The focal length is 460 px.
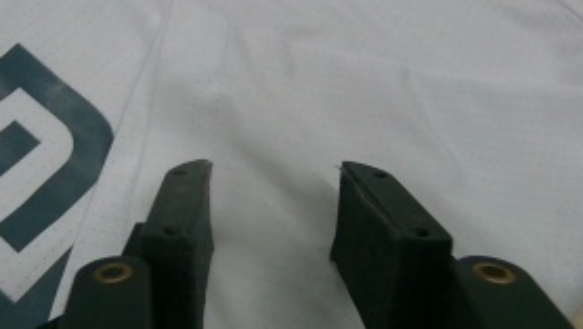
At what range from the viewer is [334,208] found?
0.118m

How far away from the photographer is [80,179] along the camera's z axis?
4.35 inches

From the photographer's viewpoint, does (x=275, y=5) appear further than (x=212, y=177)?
Yes

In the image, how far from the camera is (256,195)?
118 millimetres

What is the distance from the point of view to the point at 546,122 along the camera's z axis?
14.9cm

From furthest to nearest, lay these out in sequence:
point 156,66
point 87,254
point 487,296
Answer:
point 156,66 → point 87,254 → point 487,296

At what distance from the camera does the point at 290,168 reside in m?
0.123

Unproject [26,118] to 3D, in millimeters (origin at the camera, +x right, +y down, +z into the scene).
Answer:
(-71, -12, 114)

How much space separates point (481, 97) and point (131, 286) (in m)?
0.124

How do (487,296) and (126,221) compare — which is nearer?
(487,296)

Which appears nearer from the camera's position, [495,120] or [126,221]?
[126,221]

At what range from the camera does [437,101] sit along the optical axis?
0.144m

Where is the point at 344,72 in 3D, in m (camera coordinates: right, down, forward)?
(0.016, -0.028, 0.142)

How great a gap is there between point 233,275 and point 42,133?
2.48 inches

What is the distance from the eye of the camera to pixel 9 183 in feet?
0.347

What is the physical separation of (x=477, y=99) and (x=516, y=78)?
1.9 centimetres

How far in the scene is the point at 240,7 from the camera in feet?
0.477

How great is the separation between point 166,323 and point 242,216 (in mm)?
47

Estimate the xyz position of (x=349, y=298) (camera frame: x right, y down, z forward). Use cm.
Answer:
(1.1, 2.7, 9.4)

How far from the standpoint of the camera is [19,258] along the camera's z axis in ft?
0.325

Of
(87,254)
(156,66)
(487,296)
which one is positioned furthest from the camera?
(156,66)

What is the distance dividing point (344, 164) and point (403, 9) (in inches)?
3.36

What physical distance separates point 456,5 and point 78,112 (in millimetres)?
130
